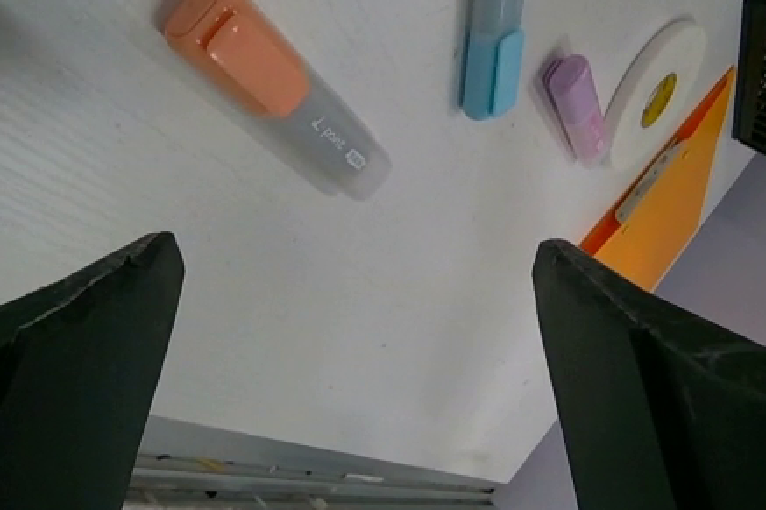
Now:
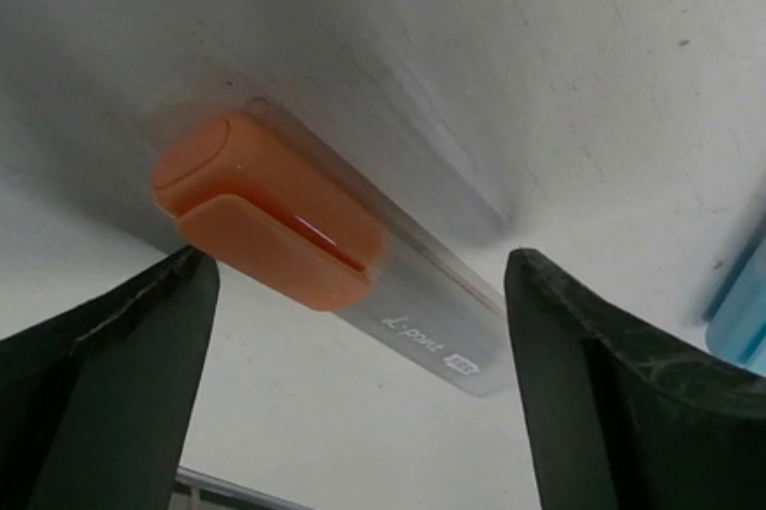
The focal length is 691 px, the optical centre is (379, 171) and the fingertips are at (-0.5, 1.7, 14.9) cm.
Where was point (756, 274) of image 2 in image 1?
[477, 41]
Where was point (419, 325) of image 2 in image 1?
[331, 124]
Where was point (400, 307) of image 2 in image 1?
[319, 111]
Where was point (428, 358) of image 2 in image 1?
[333, 157]
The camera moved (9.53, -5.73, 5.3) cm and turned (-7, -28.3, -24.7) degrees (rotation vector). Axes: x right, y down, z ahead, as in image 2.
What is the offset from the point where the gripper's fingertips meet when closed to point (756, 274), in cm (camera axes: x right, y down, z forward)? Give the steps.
Match in image 1: (477, 41)
Lens distortion: small
With the camera's turn undone = (477, 41) rotated by (7, 28.3, 24.7) degrees = (974, 64)
Parallax in x = 974 − 756 = 218 px
Pixels from centre = 974 − 379 = 595 px
Depth = (focal length × move right − pixels from centre × move ahead) ÷ parallax = (691 × 9.53 − 595 × 5.3) ÷ 218 = (6585.23 − 3153.5) ÷ 218 = 3431.73 ÷ 218 = 15.7 cm
Right of the camera = (x − centre x) × depth ÷ focal length = (756 − 379) × 15.7 ÷ 691 = 8.6 cm
Down from the camera = (y − centre y) × depth ÷ focal length = (274 − 171) × 15.7 ÷ 691 = 2.3 cm
Offset = (right, down, depth) − fingertips = (8.6, 2.3, 15.7) − (-0.5, 1.7, 14.9) = (9.1, 0.6, 0.8) cm
Would closing now pinch that exact spot? no
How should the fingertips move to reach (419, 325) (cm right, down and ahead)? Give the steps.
Match in image 1: (331, 124)
Lens distortion: small
With the camera's turn undone = (331, 124) rotated by (7, 28.3, 24.7) degrees = (731, 92)
Parallax in x = 731 − 419 = 312 px
Pixels from centre = 731 − 379 = 352 px
Depth = (focal length × move right − pixels from centre × move ahead) ÷ parallax = (691 × 9.53 − 352 × 5.3) ÷ 312 = (6585.23 − 1865.6) ÷ 312 = 4719.63 ÷ 312 = 15.1 cm
Right of the camera = (x − centre x) × depth ÷ focal length = (419 − 379) × 15.1 ÷ 691 = 0.9 cm
Down from the camera = (y − centre y) × depth ÷ focal length = (325 − 171) × 15.1 ÷ 691 = 3.4 cm
Offset = (right, down, depth) − fingertips = (0.9, 3.4, 15.1) − (-0.5, 1.7, 14.9) = (1.4, 1.7, 0.2) cm
Would closing now pinch that exact spot? maybe
